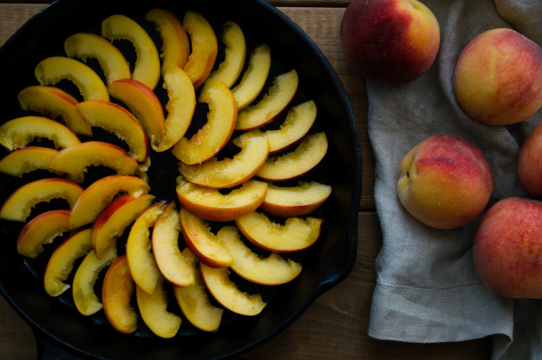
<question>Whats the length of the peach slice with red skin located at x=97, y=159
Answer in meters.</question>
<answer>0.068 m</answer>
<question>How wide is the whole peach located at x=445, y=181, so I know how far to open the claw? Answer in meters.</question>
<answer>0.070 m</answer>
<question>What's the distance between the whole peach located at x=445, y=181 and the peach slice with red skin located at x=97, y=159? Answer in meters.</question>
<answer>0.254 m</answer>
